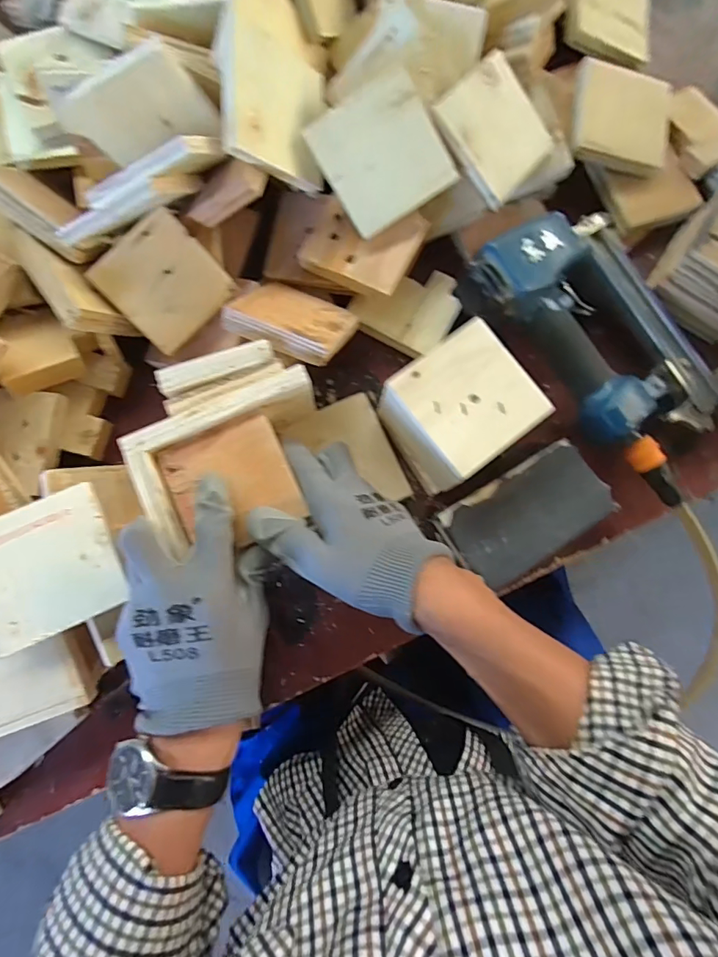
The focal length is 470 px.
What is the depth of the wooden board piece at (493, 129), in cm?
40.1
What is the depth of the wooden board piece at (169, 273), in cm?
38.7
